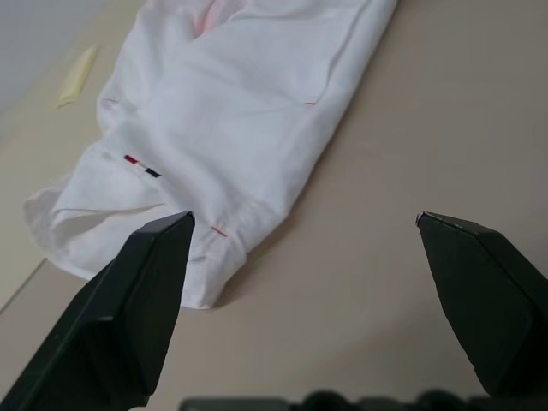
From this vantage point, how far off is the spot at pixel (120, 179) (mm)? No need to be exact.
Close to 233 mm.
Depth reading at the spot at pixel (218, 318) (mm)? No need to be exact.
That's 186 mm.
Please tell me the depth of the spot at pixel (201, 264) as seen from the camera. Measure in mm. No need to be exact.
195 mm.
